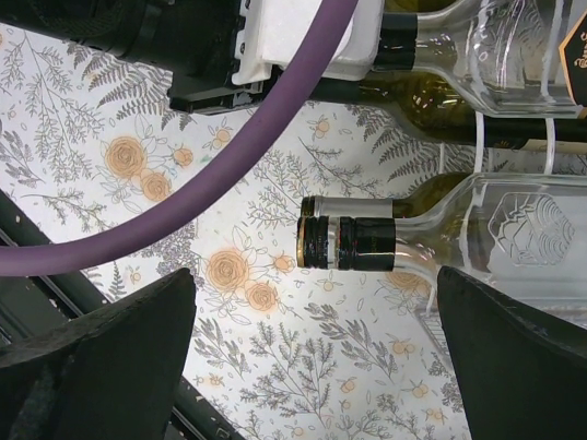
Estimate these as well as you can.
the point at 412,58 depth (from camera) ... 21 centimeters.
camera depth of the point at 104,27 ... 19 centimeters.
the point at 242,146 vs the point at 200,116 closest ... The point at 242,146.
which farther the point at 397,79 vs the point at 497,8 ... The point at 397,79.
the point at 496,282 depth ... 19 centimeters.
